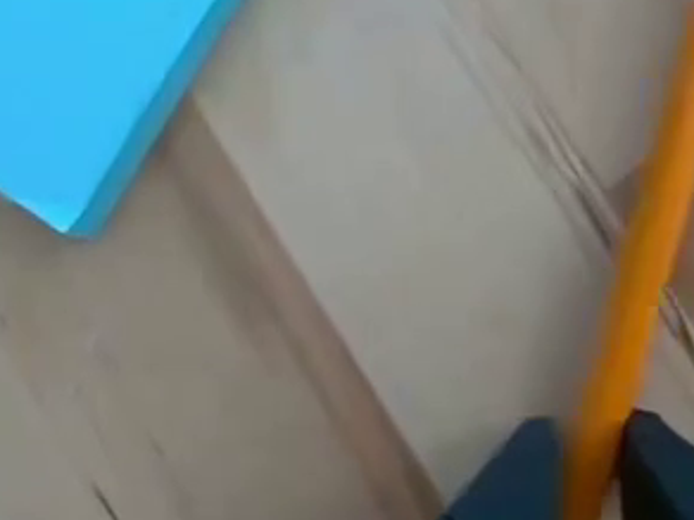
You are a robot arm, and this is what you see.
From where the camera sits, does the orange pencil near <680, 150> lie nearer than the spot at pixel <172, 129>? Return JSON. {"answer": true}
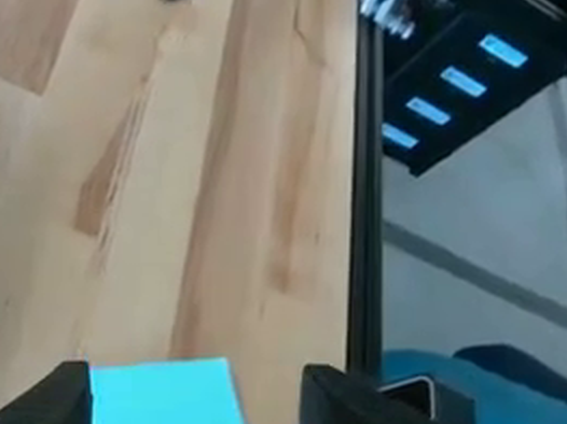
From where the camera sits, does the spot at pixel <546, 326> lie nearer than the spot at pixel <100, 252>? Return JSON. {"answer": false}
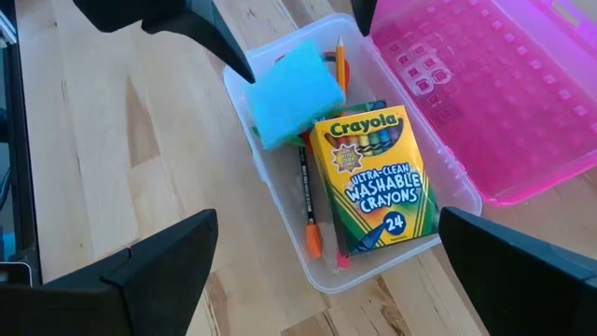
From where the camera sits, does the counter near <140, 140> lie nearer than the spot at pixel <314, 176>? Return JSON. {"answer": false}
